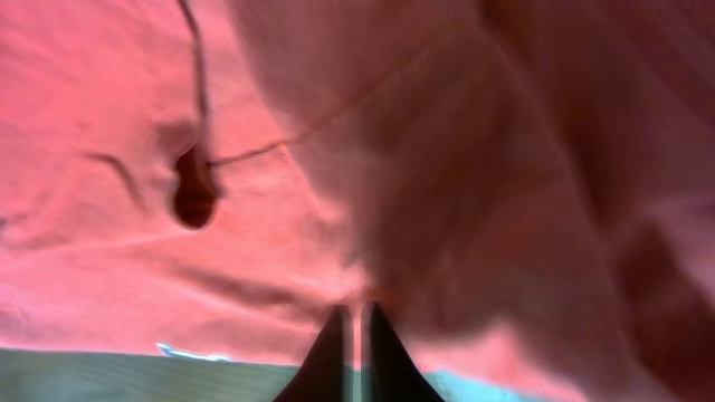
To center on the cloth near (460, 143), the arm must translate right.
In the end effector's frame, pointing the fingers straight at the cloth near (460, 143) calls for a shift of 2.5 centimetres right and 4.7 centimetres up.
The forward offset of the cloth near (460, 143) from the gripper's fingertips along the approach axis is 1.2 centimetres.
